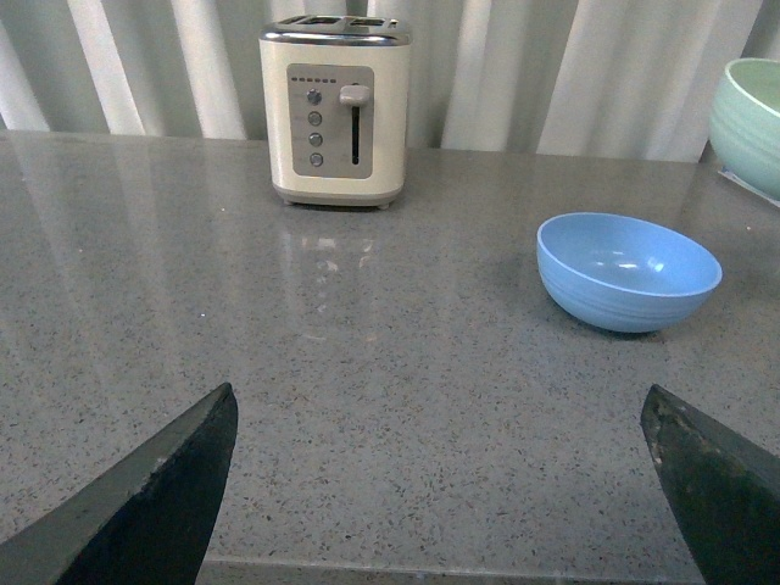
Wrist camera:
<question>Is moving up or moving down in the wrist cam view what aims the gripper at the green bowl at (x=746, y=106)?
Options: up | down</question>
<answer>up</answer>
<question>Camera view: the green bowl at (x=746, y=106) left or right of the gripper?
Options: right | left</question>
<answer>right</answer>
<question>Give the distance from the end effector fingertips to the blue bowl at (x=627, y=274).
Options: 77.7 cm | 37.8 cm</question>
<answer>37.8 cm</answer>
<question>how much further forward from the gripper tips to the green bowl at (x=746, y=106)
Options: 50.4 cm | 103.7 cm | 24.5 cm</question>
<answer>24.5 cm</answer>
